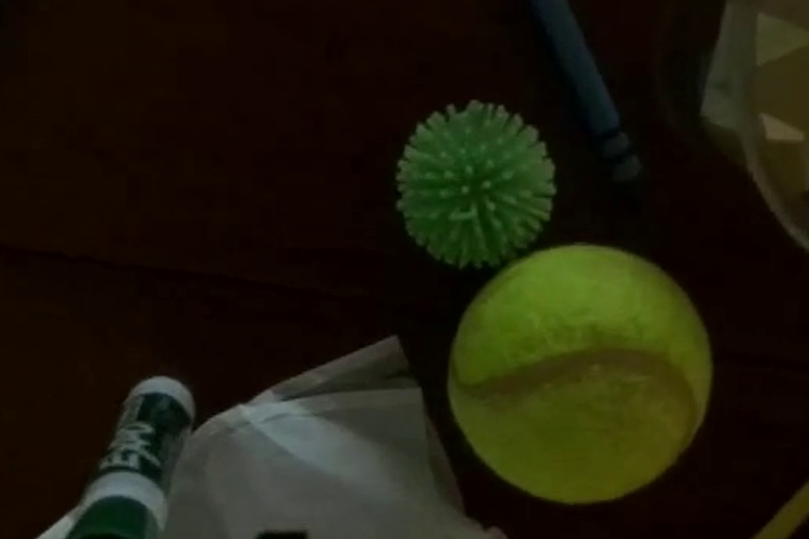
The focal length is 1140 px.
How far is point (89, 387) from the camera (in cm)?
30.4
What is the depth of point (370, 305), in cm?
30.7
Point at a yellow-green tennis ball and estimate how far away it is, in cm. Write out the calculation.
Location: (583, 345)
Edge pixels: (449, 374), (710, 374)
Apparent span = 710 − 449 = 261 px
Actual span ≈ 6.2 cm
Distance = focal length × actual span ÷ apparent span = 1140 × 6.2 ÷ 261 = 27.1 cm
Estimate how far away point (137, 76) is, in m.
0.283
